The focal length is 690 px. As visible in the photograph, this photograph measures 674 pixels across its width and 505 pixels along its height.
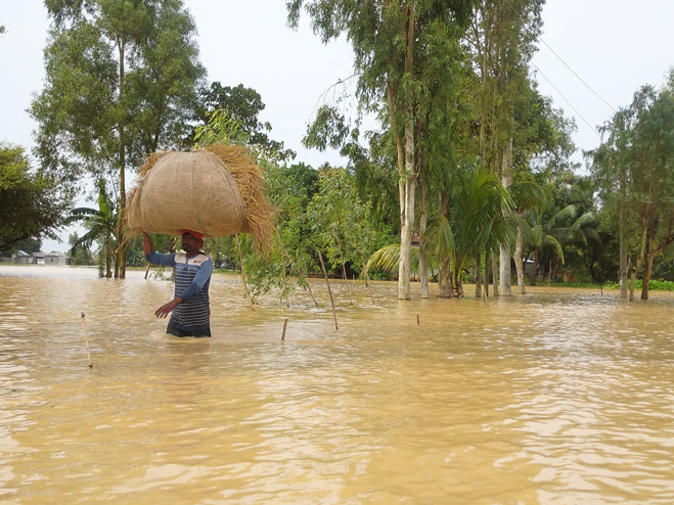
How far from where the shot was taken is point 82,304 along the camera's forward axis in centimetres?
1606

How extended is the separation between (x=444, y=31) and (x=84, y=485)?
1802cm

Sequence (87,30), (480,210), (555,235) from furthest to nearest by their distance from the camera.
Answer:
(555,235)
(87,30)
(480,210)

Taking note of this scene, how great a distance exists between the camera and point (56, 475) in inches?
145

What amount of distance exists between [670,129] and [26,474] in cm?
2626

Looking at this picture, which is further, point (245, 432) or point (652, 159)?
point (652, 159)

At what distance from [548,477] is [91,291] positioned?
65.2ft

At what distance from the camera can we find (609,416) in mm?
5236

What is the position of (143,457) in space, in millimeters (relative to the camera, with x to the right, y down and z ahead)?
(-1111, 1187, 4035)

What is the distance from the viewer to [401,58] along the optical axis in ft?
67.8

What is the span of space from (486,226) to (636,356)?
12.2m

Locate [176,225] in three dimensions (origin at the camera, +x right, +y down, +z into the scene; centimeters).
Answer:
(-204, -34, 896)

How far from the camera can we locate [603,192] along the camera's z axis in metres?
28.0

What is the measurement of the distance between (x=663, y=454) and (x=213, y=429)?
2941 mm

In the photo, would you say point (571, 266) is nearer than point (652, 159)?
No

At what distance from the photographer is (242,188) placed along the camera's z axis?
9.97 metres

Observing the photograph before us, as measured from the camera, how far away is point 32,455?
406cm

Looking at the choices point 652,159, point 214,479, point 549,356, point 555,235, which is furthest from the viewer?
point 555,235

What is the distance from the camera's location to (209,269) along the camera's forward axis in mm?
8894

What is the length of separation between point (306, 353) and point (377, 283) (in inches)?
1211

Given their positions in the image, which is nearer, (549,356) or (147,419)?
(147,419)

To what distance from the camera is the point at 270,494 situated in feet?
11.3

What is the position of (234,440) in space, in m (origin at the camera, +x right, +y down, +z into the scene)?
(-0.65, 1.21, 4.46)
